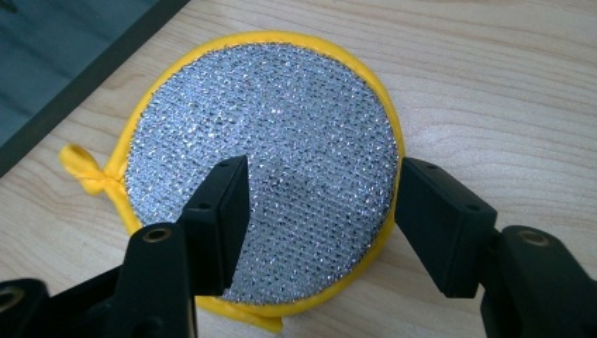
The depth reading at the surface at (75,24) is 160 millimetres.
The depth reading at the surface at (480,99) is 139 millimetres.
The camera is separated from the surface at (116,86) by 167 millimetres.
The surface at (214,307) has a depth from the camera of 121 millimetres.
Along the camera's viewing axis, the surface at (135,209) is 134 millimetres out.
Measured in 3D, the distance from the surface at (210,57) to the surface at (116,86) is 67 millimetres.
